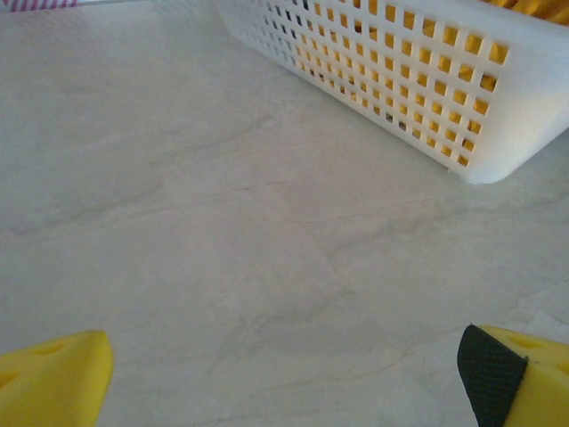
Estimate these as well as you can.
Give the pixel coordinates of the basket. -> column 498, row 107
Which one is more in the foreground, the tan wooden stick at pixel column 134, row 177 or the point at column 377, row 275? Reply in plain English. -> The camera can't see the tan wooden stick from here.
